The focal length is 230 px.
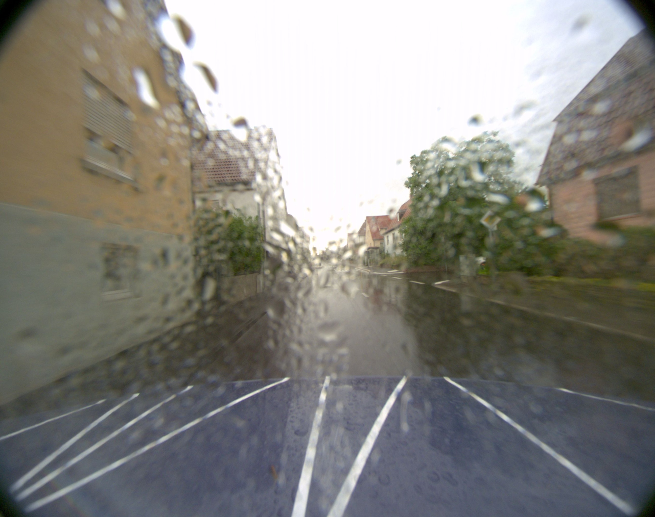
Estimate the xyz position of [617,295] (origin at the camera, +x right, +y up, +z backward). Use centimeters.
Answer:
(695, -82, -555)

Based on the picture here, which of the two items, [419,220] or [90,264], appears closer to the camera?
[90,264]

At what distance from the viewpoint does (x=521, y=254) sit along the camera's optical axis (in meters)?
8.09

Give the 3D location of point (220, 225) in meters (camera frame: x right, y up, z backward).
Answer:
(-3.57, 1.19, -7.59)

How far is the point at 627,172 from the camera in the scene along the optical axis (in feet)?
22.1

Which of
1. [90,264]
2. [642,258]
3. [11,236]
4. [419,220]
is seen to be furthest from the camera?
[419,220]

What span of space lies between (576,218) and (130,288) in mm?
13130

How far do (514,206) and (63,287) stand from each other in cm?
2500

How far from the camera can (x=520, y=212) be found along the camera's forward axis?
16.7 m

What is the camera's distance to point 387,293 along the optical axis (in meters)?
10.3

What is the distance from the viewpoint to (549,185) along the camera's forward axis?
8.91 m

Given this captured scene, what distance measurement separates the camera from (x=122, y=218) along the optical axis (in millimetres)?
3894

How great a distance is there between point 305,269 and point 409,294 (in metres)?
16.9

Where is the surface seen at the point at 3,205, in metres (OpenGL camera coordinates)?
(-3.47, 0.59, -2.45)

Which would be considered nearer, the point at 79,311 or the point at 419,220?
the point at 79,311

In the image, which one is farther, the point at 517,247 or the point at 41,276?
the point at 517,247

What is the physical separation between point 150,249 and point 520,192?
31.3m

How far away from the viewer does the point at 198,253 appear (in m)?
7.04

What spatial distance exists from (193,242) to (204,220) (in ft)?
6.19

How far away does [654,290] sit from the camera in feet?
18.3

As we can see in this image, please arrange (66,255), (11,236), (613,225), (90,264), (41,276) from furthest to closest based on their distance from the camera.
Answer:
(613,225), (90,264), (66,255), (41,276), (11,236)

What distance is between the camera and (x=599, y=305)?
576cm

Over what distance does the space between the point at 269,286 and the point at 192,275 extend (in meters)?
8.71
